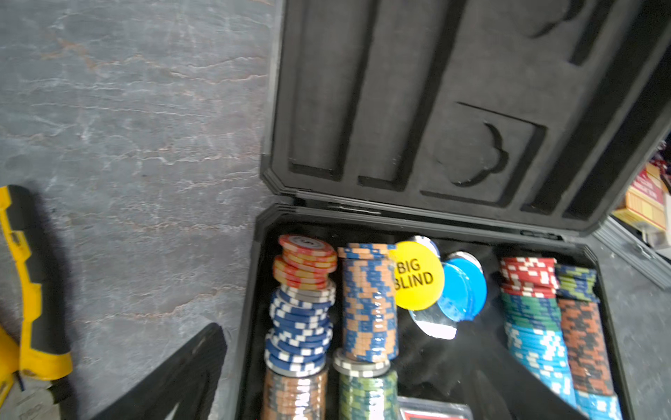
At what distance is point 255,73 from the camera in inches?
9.54

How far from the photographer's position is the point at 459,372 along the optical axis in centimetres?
20.0

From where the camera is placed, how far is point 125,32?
21.8 cm

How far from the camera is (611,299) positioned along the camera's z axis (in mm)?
290

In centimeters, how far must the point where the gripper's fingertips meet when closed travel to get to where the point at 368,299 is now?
6.8

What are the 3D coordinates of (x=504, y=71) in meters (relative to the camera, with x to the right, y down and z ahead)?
(0.115, -0.086, 0.163)

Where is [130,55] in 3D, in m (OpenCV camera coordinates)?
(-0.190, -0.127, 0.214)

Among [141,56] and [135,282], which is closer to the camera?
[135,282]

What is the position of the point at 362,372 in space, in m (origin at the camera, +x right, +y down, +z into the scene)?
(0.015, 0.099, 0.147)

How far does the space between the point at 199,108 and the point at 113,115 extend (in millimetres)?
66

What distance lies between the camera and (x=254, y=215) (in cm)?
20.8

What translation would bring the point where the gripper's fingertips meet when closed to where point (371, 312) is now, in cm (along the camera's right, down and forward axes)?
(2.2, 1.7, 6.2)

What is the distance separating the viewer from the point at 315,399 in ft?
0.46

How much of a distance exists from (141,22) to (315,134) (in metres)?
0.21

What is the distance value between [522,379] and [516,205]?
0.18m

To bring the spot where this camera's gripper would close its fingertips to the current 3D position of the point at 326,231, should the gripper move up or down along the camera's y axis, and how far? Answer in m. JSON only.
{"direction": "up", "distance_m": 0.030}

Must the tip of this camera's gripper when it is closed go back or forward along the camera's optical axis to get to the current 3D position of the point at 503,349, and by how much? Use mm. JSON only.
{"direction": "back", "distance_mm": 19}

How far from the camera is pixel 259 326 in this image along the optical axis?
0.547 ft

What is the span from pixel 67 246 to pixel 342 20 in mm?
242

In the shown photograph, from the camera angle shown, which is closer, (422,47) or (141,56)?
(422,47)

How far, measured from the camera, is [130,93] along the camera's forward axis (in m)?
0.20

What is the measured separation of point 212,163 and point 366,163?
13.7 cm

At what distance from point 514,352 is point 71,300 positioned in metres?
0.35

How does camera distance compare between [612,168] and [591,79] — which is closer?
[591,79]

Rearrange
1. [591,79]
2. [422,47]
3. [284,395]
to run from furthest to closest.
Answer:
[591,79], [422,47], [284,395]

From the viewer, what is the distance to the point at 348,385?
14.9cm

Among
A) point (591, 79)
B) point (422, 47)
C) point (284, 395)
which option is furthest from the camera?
point (591, 79)
